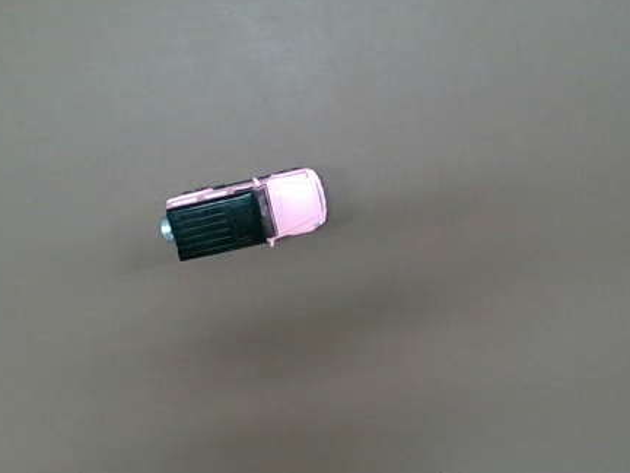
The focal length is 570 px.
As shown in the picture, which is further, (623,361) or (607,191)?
(623,361)

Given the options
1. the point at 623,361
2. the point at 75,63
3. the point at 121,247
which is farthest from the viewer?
the point at 623,361

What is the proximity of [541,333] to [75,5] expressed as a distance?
47.8 cm

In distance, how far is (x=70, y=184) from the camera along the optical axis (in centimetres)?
47.0

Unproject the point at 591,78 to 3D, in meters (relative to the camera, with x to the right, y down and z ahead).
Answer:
(0.224, -0.128, 0.468)

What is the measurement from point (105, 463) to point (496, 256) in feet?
1.35

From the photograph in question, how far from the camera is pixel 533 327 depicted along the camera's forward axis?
0.51 metres

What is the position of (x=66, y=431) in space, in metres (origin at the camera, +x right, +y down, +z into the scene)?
(-0.234, 0.183, 0.516)

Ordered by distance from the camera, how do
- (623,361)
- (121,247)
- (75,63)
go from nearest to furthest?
(75,63), (121,247), (623,361)

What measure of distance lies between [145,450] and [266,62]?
1.209 feet

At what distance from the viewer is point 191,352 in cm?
50.5

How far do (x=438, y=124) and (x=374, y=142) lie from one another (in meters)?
0.05

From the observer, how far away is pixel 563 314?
50.9 cm

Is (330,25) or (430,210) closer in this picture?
(330,25)

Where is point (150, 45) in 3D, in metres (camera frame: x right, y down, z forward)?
(-0.128, -0.148, 0.451)

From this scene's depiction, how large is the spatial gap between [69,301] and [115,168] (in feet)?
0.41

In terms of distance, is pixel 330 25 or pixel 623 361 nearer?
pixel 330 25

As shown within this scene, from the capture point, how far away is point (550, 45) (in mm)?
462

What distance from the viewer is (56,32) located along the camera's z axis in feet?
1.46

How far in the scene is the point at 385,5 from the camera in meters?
0.45

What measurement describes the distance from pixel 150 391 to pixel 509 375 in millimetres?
334

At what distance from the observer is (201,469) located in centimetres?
52.9

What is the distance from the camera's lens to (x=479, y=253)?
0.49 metres
